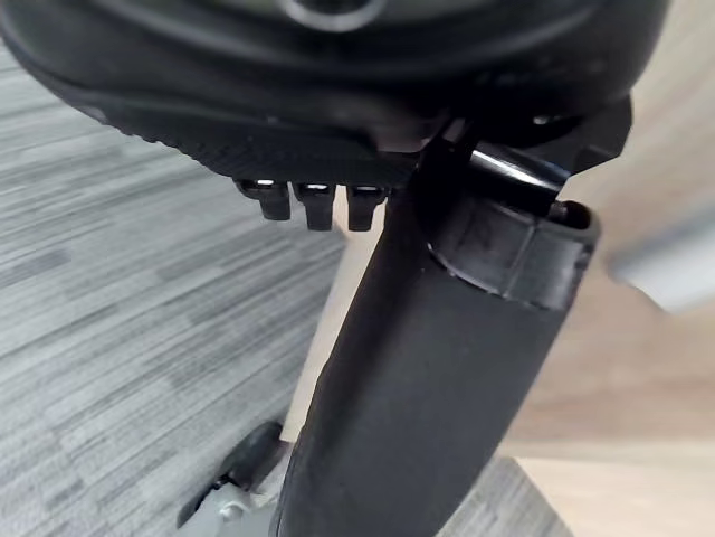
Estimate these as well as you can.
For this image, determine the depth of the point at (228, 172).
8.3 centimeters
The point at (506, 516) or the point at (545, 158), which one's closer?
the point at (545, 158)
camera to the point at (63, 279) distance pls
57.2 centimeters
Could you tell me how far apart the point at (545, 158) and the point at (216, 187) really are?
79.6 centimeters
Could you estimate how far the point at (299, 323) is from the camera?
67.5 centimeters
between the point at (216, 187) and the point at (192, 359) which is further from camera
the point at (216, 187)
